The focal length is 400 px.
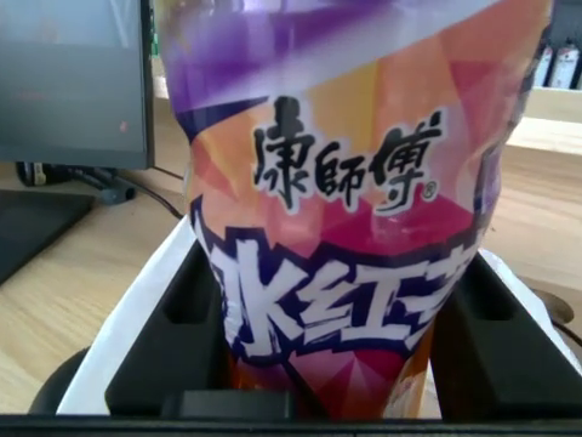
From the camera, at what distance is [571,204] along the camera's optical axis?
1.112 feet

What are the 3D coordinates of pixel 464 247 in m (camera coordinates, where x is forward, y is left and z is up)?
(0.067, -0.030, -0.005)

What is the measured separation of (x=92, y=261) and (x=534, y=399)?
43.1 centimetres

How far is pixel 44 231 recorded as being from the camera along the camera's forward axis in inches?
17.47

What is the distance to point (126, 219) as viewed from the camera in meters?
0.49

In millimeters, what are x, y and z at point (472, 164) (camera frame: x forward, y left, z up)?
(60, -28, 8)

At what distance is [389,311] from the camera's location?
69 mm

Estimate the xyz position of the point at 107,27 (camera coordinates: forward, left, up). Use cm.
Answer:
(34.0, 15.8, 16.4)

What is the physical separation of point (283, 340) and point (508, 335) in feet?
0.14

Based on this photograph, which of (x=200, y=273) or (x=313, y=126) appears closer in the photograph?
(x=313, y=126)

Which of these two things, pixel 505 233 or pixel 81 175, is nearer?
pixel 505 233

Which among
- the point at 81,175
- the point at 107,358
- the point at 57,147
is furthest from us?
the point at 81,175

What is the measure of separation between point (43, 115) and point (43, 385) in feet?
0.79

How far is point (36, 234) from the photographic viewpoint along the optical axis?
0.44 m

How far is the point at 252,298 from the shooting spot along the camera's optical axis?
0.07m

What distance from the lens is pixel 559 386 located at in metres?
0.07

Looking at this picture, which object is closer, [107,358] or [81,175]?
[107,358]

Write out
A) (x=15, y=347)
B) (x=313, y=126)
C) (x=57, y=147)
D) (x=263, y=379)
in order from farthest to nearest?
(x=57, y=147) → (x=15, y=347) → (x=263, y=379) → (x=313, y=126)

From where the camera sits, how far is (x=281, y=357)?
0.241 ft

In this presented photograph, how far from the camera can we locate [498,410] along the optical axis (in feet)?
0.21

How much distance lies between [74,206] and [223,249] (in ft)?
1.64

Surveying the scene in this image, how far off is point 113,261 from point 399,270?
40.8 centimetres
